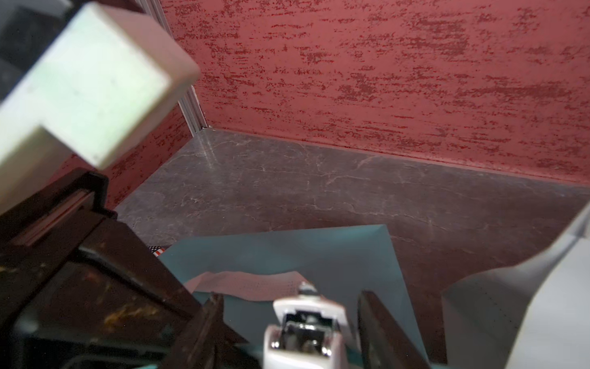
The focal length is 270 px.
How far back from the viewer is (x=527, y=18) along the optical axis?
323 millimetres

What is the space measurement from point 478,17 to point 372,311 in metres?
0.408

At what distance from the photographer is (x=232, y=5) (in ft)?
1.553

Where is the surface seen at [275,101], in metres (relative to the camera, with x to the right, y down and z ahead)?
(-0.043, -0.170, 0.578)

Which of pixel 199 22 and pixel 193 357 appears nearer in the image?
pixel 193 357

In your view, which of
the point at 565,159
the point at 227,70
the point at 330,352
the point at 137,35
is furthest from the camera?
the point at 227,70

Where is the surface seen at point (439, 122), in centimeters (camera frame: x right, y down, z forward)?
(24.1, -9.9, 45.7)

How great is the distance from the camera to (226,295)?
0.758 ft

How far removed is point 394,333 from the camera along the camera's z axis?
0.079m

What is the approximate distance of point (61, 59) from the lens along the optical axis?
51 millimetres

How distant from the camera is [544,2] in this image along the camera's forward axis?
1.009ft

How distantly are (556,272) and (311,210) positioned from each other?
13.28 inches

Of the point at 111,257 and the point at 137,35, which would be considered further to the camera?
the point at 111,257

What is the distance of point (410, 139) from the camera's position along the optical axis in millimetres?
503

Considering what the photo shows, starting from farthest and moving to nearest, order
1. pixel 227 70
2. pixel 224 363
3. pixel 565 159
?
1. pixel 227 70
2. pixel 565 159
3. pixel 224 363

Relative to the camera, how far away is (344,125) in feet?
1.789

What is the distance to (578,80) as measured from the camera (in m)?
0.346

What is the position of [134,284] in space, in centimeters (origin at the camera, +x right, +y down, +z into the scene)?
(-5.6, 3.2, 9.6)

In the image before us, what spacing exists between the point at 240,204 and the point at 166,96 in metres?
0.437

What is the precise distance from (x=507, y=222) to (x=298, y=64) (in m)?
0.399

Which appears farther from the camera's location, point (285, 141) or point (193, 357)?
point (285, 141)

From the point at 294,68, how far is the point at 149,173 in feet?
1.356

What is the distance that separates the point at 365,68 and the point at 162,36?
43.3 cm
